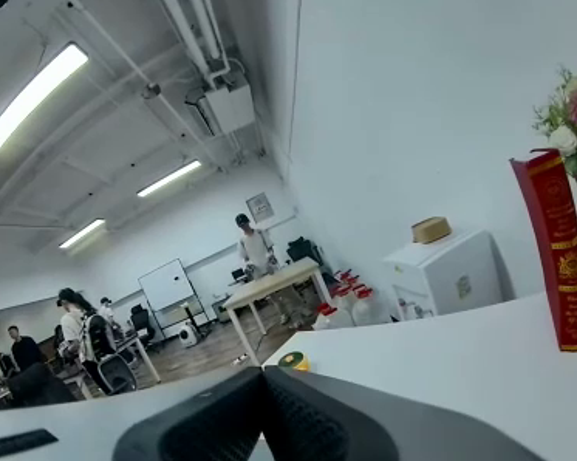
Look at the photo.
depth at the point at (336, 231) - 2.6 meters.
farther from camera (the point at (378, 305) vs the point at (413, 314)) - The point at (378, 305).
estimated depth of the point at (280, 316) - 3.6 meters.
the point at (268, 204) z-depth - 4.9 meters.
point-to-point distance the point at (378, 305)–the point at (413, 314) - 0.9 meters.
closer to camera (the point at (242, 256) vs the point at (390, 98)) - The point at (390, 98).
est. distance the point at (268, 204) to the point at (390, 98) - 4.2 meters.
